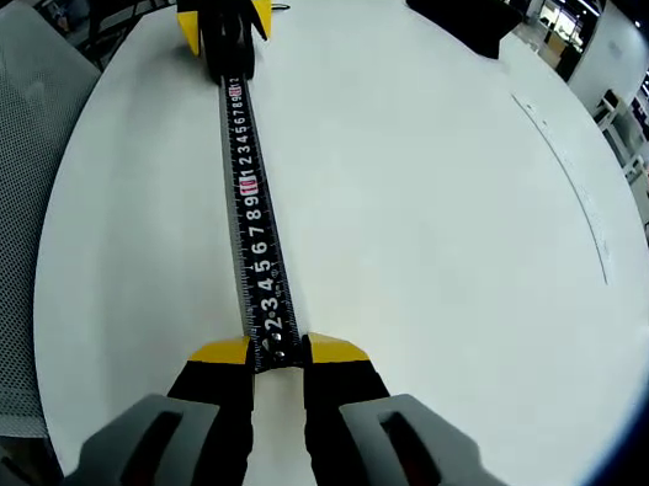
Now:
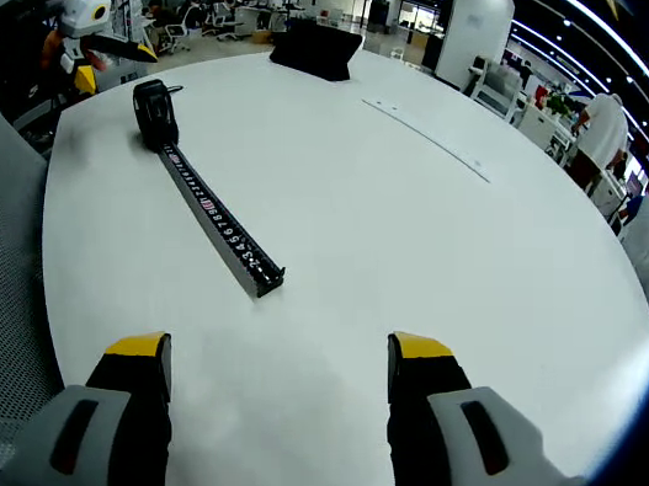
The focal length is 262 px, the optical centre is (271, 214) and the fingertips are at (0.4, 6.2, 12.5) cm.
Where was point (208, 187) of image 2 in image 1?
[261, 154]
